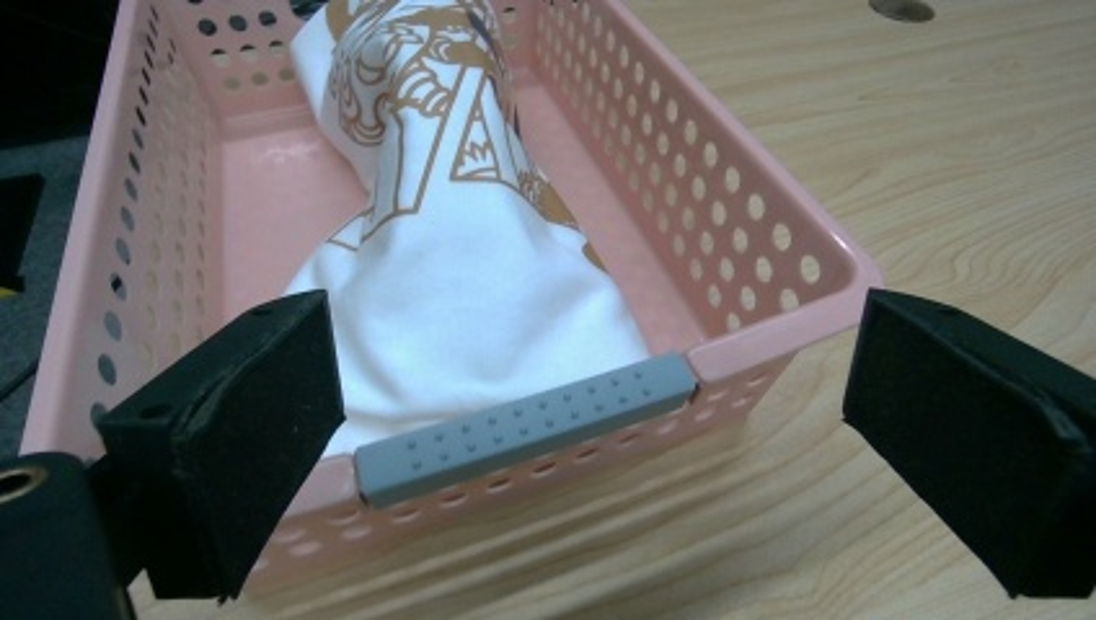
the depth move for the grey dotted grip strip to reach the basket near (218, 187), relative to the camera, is farther
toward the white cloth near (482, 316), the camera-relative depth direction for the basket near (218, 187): closer
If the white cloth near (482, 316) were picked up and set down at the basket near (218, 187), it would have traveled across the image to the left.
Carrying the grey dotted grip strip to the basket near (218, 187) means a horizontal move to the left in the frame.
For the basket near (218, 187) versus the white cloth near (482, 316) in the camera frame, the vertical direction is up.
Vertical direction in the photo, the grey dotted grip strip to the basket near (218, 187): up.
